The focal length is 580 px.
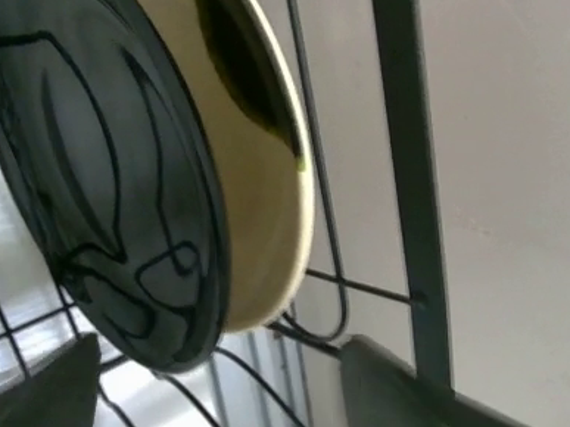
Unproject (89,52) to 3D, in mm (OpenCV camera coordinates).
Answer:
(-54, -44, 159)

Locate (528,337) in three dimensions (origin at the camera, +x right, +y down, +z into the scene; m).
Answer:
(0.099, 0.051, 0.242)

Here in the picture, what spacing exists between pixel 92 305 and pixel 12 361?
2.60 inches

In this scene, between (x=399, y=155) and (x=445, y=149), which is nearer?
(x=399, y=155)

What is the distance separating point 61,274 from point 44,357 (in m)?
0.052

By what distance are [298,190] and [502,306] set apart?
0.136 meters

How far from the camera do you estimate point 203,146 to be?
0.457 ft

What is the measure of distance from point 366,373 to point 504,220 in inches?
5.38

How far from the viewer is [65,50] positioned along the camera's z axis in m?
0.168

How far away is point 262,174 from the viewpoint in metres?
0.156

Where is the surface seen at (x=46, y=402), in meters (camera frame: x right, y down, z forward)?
(-0.041, 0.033, 0.095)

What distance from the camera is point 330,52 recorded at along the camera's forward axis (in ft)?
0.921

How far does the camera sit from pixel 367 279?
31.2 cm

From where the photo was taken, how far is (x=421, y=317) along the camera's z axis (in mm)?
188

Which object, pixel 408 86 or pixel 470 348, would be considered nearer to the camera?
pixel 408 86

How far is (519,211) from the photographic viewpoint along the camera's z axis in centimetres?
22.7

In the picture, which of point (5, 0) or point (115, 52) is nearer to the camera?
point (115, 52)

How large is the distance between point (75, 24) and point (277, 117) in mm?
63

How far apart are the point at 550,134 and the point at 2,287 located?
22.5cm

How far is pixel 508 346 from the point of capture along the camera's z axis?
25.1 centimetres

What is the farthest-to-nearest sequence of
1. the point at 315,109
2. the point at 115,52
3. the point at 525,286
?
the point at 315,109, the point at 525,286, the point at 115,52

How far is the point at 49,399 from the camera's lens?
0.316 feet

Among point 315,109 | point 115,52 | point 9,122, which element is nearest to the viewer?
point 115,52
